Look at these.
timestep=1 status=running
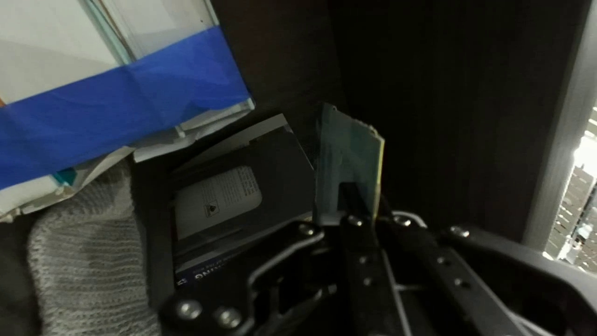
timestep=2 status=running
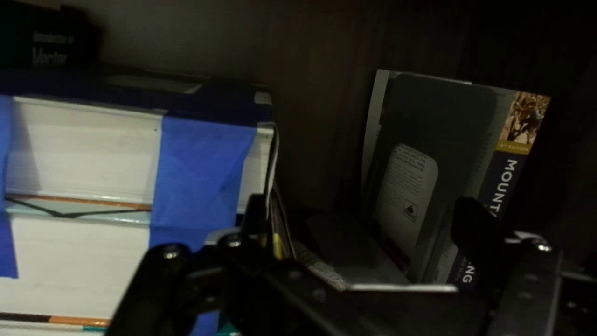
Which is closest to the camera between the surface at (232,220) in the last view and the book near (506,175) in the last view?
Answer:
The surface at (232,220) in the last view
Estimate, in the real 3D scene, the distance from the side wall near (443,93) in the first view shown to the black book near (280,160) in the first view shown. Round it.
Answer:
24 cm
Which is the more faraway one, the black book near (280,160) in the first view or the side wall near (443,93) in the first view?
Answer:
The black book
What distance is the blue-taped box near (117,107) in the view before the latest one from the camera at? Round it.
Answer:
21 cm
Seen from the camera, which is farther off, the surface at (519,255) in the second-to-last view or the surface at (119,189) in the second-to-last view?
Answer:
The surface at (119,189) in the second-to-last view
